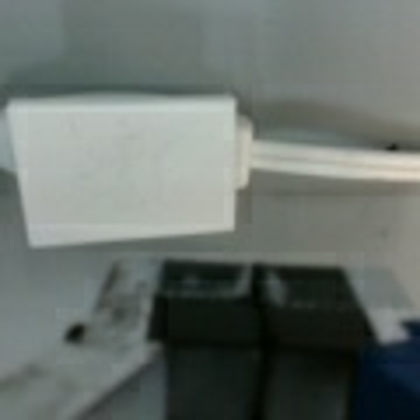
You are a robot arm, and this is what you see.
Tell me how wide the plug block is. Round it. Tell me briefly.
Answer:
A grasp on the plug block requires a jaw opening of about 0.03 meters.
I'm curious how long the plug block is. Round it. Tell me briefly.
Answer:
The physical length of the plug block comes to roughly 0.05 meters.
